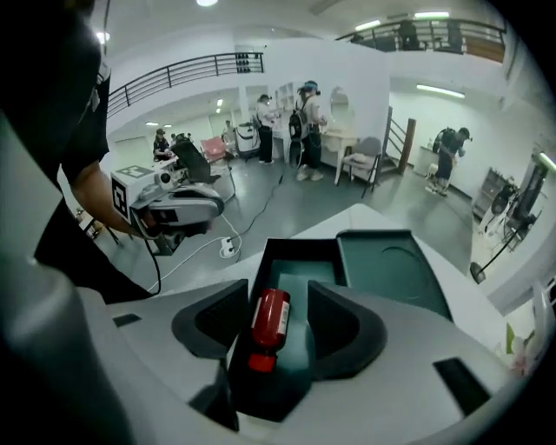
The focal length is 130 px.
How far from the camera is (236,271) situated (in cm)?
26.3

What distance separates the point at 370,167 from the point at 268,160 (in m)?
2.298

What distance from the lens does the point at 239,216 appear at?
1595 mm

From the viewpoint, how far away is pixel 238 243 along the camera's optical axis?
1268mm

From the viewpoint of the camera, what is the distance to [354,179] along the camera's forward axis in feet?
6.961

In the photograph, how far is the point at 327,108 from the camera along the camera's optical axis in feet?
5.987

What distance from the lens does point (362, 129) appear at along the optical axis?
1.546 metres

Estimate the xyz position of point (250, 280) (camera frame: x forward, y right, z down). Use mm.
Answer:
(240, -54, 120)

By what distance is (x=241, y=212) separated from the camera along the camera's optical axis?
1.661 meters

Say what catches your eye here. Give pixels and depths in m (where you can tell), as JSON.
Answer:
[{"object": "open box", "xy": [296, 271]}, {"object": "red bottle", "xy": [269, 321], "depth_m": 0.147}]

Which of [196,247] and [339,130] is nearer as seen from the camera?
[196,247]

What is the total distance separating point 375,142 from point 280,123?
2489 millimetres

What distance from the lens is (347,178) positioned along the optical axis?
2.167 metres

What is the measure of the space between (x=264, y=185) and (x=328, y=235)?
202.4cm

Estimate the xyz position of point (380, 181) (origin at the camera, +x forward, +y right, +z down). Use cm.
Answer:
(204.2, 190.4, -69.5)

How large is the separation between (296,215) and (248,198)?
0.803 m

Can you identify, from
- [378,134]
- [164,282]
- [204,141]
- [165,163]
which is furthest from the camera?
[204,141]

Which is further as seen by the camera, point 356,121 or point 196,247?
point 356,121
